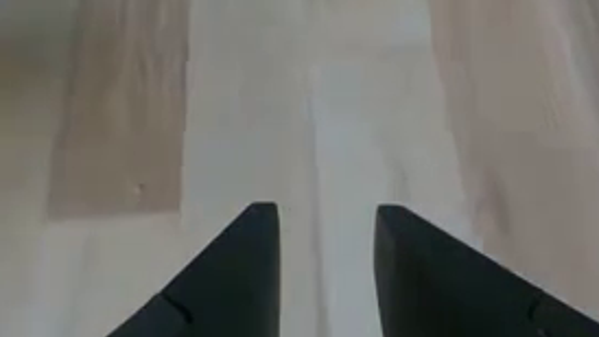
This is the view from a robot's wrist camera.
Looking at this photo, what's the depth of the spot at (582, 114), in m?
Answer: 0.23 metres.
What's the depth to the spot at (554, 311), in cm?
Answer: 7 centimetres.
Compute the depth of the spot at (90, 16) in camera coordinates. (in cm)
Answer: 27 centimetres.
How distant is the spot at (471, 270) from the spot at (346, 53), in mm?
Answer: 173 millimetres.
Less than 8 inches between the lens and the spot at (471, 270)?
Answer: Yes.
